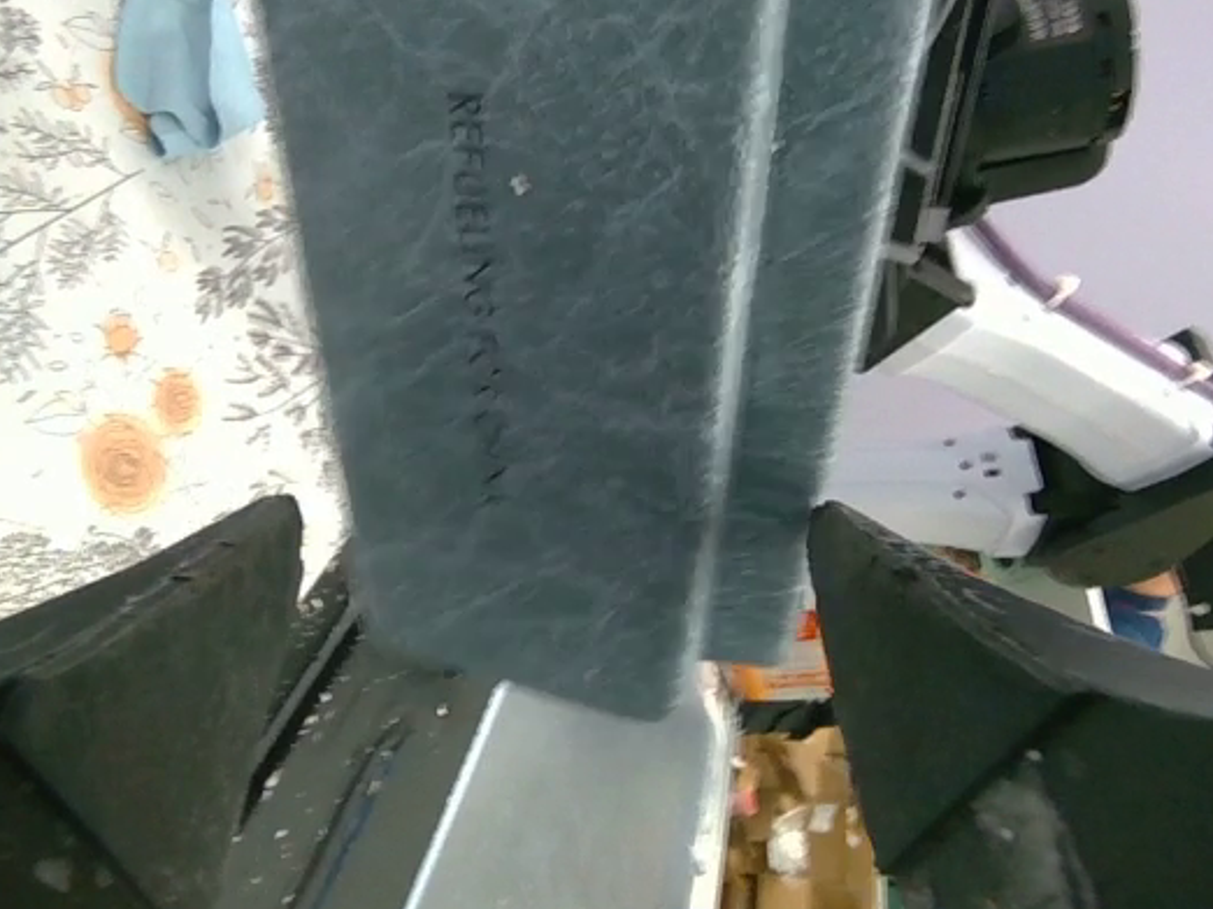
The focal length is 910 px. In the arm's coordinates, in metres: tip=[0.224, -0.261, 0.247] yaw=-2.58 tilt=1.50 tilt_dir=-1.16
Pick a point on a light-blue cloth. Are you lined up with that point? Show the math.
Light-blue cloth: at (187, 75)
Going straight down, the gripper lands: left of the picture
Offset right in the picture ≈ 0.055 m
Offset up in the picture ≈ 0.282 m
Picture right, in the arm's axes = (cos(yaw), sin(yaw)) = (cos(-2.58), sin(-2.58)) = (-0.846, -0.533)
Picture up, in the arm's axes = (-sin(yaw), cos(yaw)) = (0.533, -0.846)
Move = offset right · picture right + offset up · picture up = 0.055 · (-0.846, -0.533) + 0.282 · (0.533, -0.846) = (0.104, -0.268) m
Goal = tip + move = (0.224, -0.261) + (0.104, -0.268) = (0.328, -0.529) m
Length of the move = √(0.104² + (-0.268)²) = 0.287 m
Lined up (within 0.02 m)? 0.287 ≥ 0.02, so no
